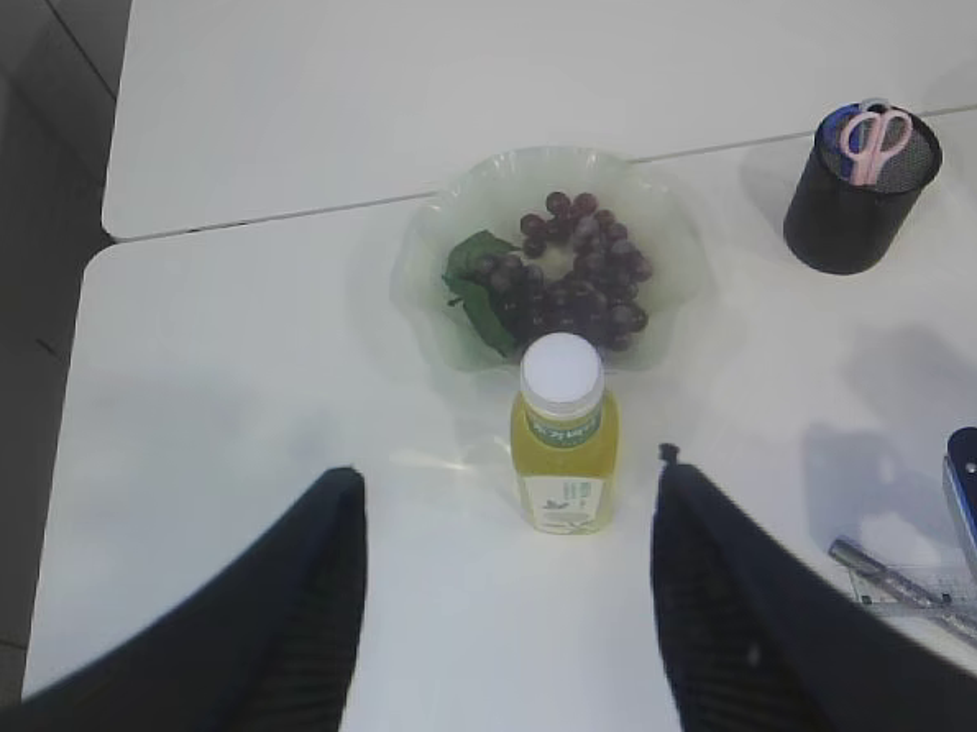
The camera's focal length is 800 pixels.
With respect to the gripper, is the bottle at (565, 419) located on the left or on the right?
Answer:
Should be right.
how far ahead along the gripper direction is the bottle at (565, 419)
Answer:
9.8 in.
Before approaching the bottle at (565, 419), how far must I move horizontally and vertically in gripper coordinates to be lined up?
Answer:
Move 1.2 in right and 4.7 in down.
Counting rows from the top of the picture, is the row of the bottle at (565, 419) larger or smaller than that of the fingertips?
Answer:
The row number is smaller for the bottle at (565, 419).
